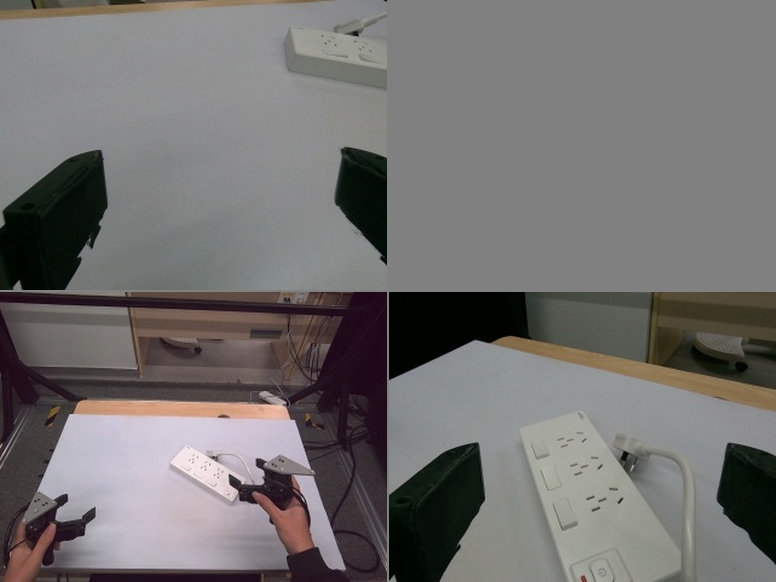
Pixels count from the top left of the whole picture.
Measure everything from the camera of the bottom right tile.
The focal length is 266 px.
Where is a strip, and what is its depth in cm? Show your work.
Position in the image: (586, 491)
Endpoints: (546, 519), (636, 489)
Apparent size = sqrt((636 - 546)^2 + (519 - 489)^2) = 95 px
True size: about 8.4 cm
Depth = focal length * true size / apparent size = 266 * 8.4 / 95 = 23.5 cm
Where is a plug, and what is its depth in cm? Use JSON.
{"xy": [623, 454], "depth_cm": 27.8}
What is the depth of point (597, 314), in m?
1.507
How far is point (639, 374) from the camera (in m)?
0.488
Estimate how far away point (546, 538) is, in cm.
23.7
